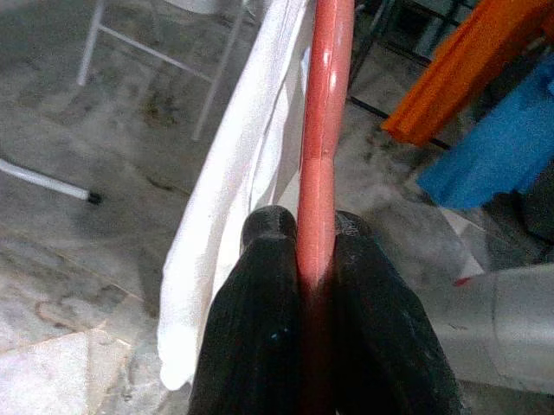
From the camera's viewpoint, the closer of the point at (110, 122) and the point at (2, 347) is the point at (2, 347).
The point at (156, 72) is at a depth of 1275 mm.
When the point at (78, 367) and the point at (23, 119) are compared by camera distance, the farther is the point at (23, 119).
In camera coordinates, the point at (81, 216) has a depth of 852 mm.
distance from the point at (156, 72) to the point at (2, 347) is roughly 986 mm
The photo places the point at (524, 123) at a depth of 918 mm.
